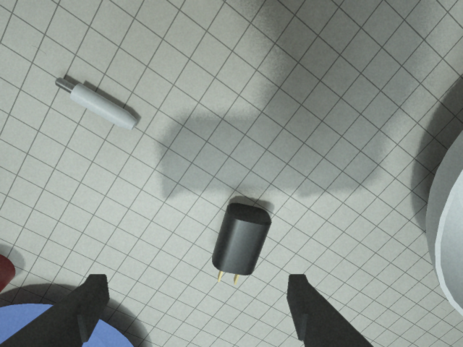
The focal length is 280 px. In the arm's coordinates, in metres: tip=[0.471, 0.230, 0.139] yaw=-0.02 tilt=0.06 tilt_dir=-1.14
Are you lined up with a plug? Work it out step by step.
Plug: pixel (240, 239)
Going straight down, the gripper lands at: (204, 207)
Offset right in the image ≈ 0.024 m
Offset up in the image ≈ -0.012 m
Image right, in the arm's axes = (cos(yaw), sin(yaw)) = (cos(-0.02), sin(-0.02)) = (1.000, -0.020)
Image up, in the arm's axes = (-sin(yaw), cos(yaw)) = (0.020, 1.000)
Move = offset right · image right + offset up · image up = 0.024 · (1.000, -0.020) + (-0.012) · (0.020, 1.000) = (0.024, -0.012) m
Goal = tip + move = (0.471, 0.230) + (0.024, -0.012) = (0.495, 0.218) m
Length of the move = √(0.024² + (-0.012)²) = 0.027 m
Lined up (within 0.02 m)? 0.027 ≥ 0.02, so no
